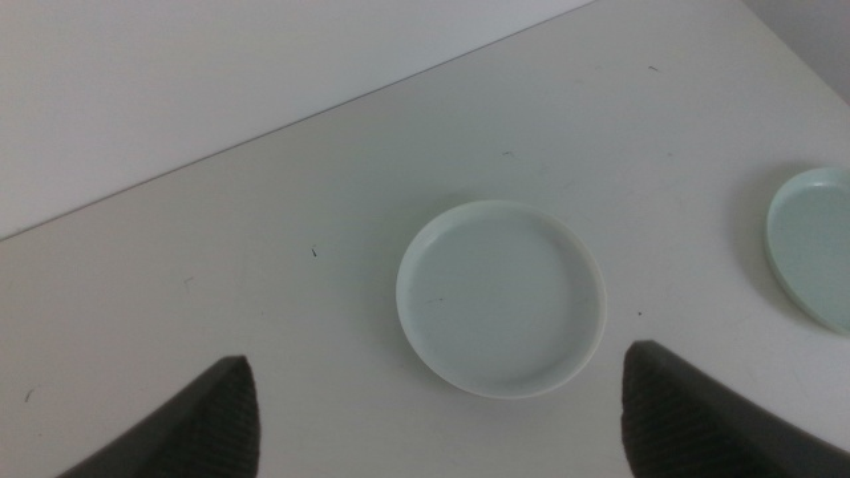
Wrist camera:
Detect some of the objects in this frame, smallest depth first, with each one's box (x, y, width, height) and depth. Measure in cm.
white plate: [396, 200, 208, 198]; 56.9 cm
light green plate: [766, 167, 84, 168]; 60.7 cm

